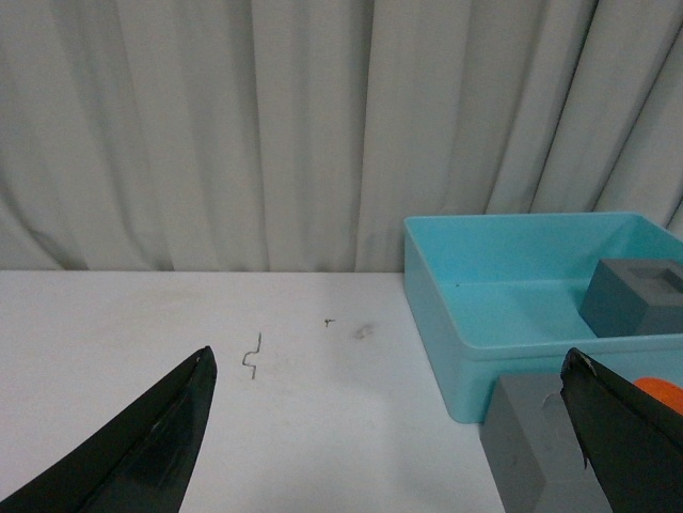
Estimate the camera's range to the cube located at column 534, row 442. Report lengths in cm. -> Close to 28.5 cm.
What distance is the spot at pixel column 51, row 329 from the camera at? Report lengths in cm. -> Close to 49.9 cm.
If I'm looking through this camera, how far away is the spot at pixel column 664, row 397? Report lengths in cm. -> It's 32.1 cm away.
Which has the larger distance to the camera, the spot at pixel column 419, row 452 or the spot at pixel column 507, row 146? -> Farther: the spot at pixel column 507, row 146
Quick one: depth of the spot at pixel column 16, row 326? Report lengths in cm. -> 50.3 cm, roughly.
Please compare the spot at pixel column 200, row 494 and the spot at pixel column 314, row 187 and say which is nearer to the camera. -> The spot at pixel column 200, row 494, by the look of it.
how far apart the cube located at column 534, row 442 and the spot at pixel column 419, row 452
Report lengths in cm. -> approx 11.0 cm
